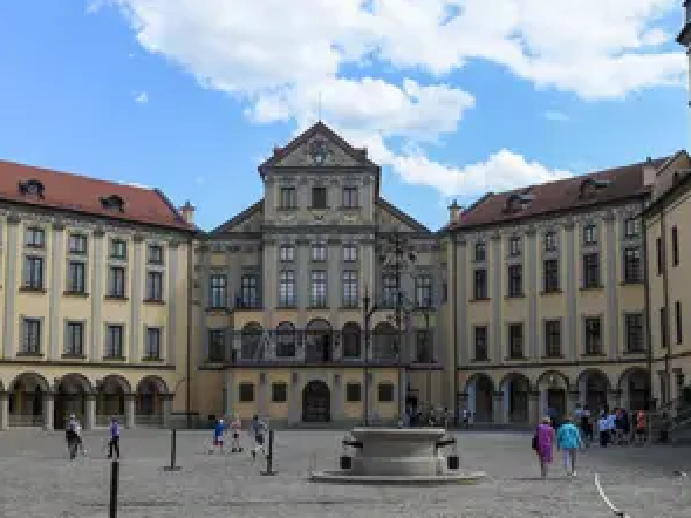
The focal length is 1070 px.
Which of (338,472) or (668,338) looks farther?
(668,338)

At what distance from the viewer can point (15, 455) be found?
3353 cm

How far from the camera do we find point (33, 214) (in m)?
64.9

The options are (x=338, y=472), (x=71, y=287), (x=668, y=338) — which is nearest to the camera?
(x=338, y=472)

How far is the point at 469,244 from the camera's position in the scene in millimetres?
71683

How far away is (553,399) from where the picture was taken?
67.0 m

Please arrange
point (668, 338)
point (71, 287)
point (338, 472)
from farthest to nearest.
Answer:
point (71, 287)
point (668, 338)
point (338, 472)

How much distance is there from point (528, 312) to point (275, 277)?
1675 cm

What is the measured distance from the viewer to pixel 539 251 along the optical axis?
67.4 m

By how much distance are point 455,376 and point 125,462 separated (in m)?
43.9

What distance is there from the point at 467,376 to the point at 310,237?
13882 mm

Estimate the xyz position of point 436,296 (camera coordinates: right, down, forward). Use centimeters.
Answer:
(634, 259, 7390)

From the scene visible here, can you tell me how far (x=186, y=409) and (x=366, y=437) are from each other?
4956 cm

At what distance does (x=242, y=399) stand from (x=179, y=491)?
48.9 m

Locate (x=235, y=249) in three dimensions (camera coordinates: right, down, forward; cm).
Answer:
(-757, -65, 7344)

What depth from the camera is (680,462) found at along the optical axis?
28.1m

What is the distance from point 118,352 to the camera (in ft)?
222

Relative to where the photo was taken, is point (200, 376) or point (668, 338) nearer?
point (668, 338)

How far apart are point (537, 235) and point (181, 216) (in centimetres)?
2529

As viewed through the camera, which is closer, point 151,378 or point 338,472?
point 338,472

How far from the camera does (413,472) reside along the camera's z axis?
2188 centimetres

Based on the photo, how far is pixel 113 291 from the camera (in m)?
68.1

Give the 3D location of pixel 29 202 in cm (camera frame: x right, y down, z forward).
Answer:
(-1915, -341, 6466)
